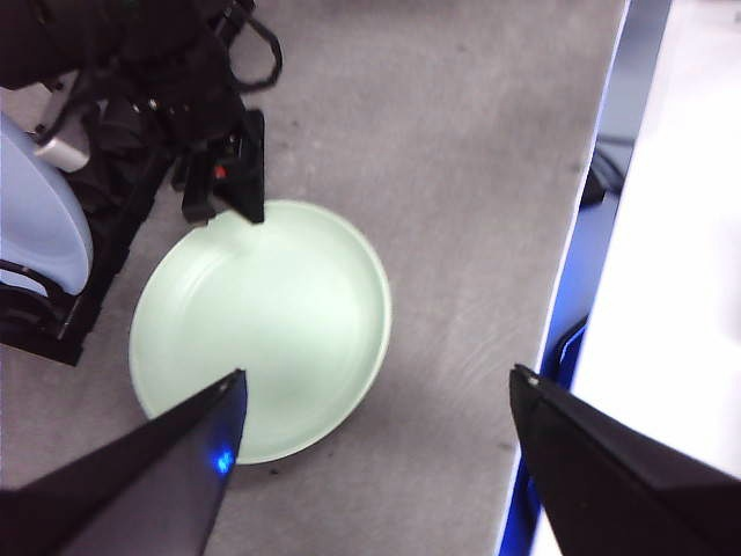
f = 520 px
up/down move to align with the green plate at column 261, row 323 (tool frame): 104 mm down
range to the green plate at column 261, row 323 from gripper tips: 291 mm
